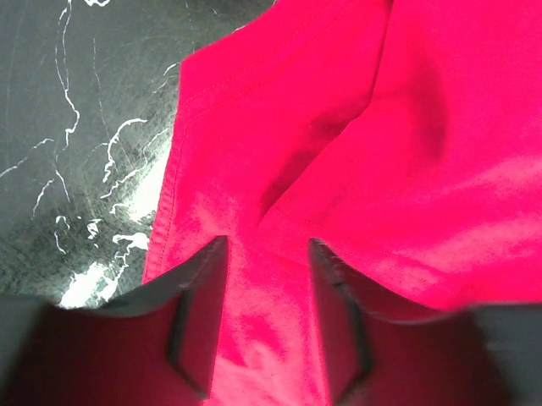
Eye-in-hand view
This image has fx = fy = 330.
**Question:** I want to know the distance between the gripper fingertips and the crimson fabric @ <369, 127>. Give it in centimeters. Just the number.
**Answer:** 7.1

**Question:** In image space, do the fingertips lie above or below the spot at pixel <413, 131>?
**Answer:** below

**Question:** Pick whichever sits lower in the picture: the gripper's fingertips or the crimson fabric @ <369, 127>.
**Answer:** the gripper's fingertips

